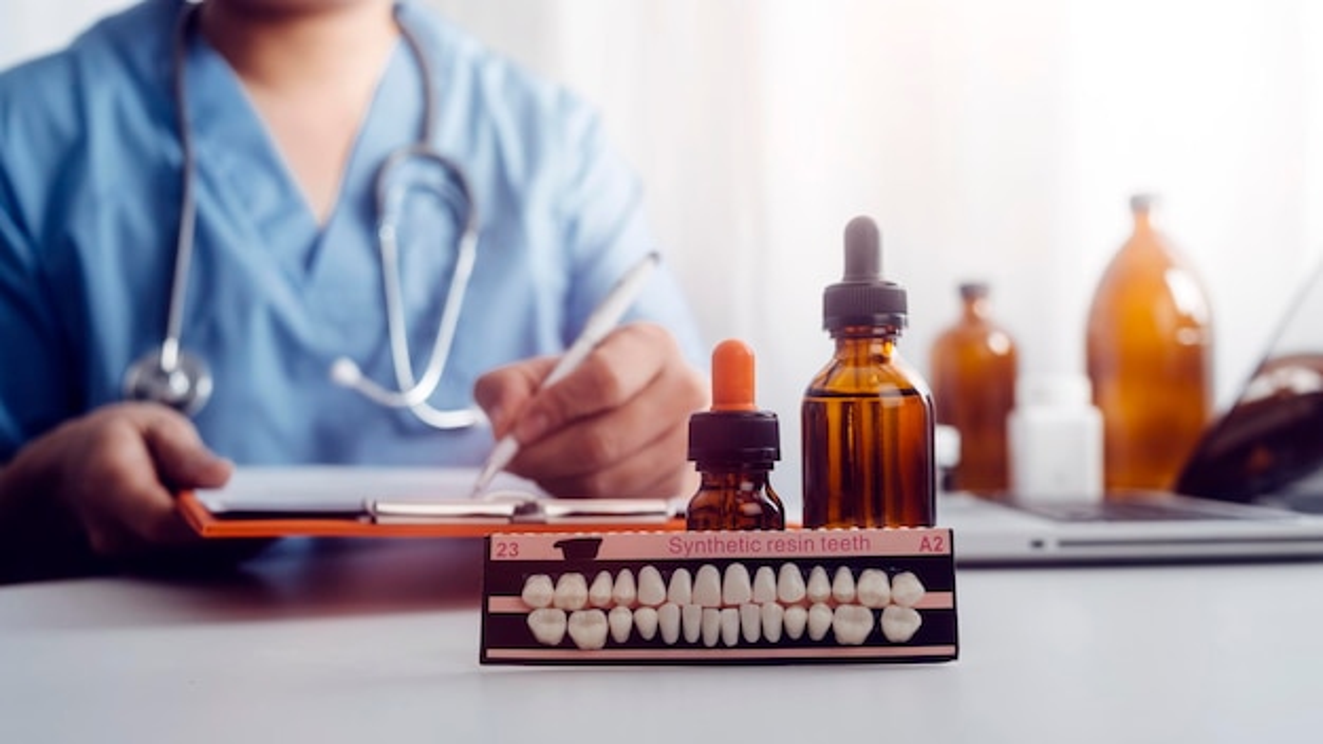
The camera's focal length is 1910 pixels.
From the camera's point of view, is the surface at x=899, y=512 or the surface at x=649, y=360 farther away? Answer: The surface at x=649, y=360
Next: the amber dropper bottle at x=867, y=406 or the surface at x=102, y=495, which is closer to the camera? Answer: The amber dropper bottle at x=867, y=406
Where along the depth axis is the teeth display box at x=719, y=597, counting from the camera in inches? Answer: 17.1 inches
